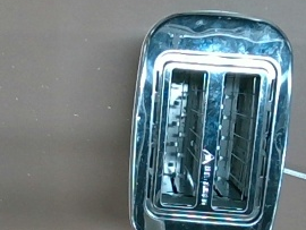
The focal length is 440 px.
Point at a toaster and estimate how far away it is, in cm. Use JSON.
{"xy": [213, 152], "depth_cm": 43.5}
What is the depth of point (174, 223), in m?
0.45
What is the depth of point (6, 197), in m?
0.64
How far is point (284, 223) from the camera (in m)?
0.64
